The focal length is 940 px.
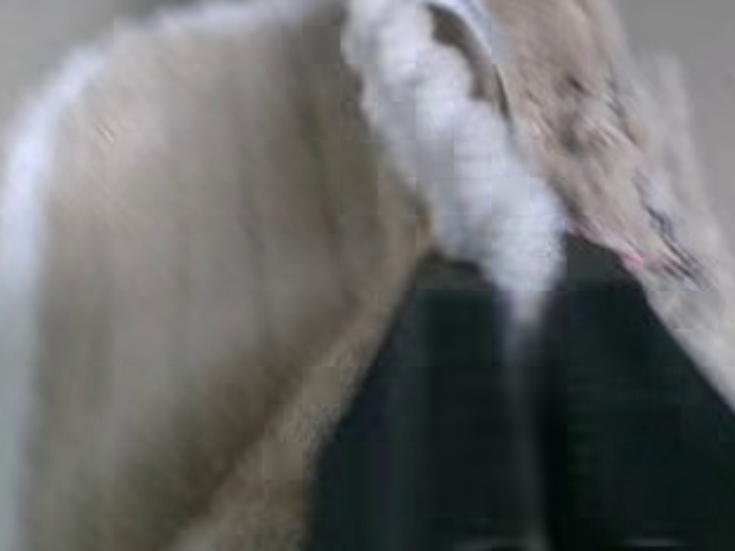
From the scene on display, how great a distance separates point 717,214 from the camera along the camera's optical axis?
16.6cm

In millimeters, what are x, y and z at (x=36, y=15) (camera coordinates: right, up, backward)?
(-76, 60, -212)

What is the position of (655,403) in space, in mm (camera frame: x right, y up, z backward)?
(21, -9, -69)

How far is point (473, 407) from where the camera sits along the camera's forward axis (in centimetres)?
6.9

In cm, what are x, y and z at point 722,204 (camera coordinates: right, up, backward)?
(6.5, 1.3, -16.7)

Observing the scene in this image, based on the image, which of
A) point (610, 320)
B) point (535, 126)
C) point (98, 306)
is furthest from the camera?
point (98, 306)

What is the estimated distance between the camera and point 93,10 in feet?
0.687

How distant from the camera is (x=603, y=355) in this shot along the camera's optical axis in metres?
0.073

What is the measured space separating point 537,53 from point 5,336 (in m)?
0.105

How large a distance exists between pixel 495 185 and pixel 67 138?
0.120 m

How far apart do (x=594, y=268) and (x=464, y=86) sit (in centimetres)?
3.0

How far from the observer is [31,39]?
0.209 meters

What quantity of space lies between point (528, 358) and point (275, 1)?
13.9 centimetres

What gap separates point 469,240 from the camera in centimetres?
8.7

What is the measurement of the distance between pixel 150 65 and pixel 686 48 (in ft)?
0.359

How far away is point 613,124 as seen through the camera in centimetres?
13.5

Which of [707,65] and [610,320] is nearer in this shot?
[610,320]

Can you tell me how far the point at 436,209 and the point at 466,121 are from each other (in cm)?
1.1

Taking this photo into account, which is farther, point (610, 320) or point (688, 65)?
point (688, 65)

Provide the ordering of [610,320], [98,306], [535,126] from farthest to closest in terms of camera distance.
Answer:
1. [98,306]
2. [535,126]
3. [610,320]

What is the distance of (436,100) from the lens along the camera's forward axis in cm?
9.9

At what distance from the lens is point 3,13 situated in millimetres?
215
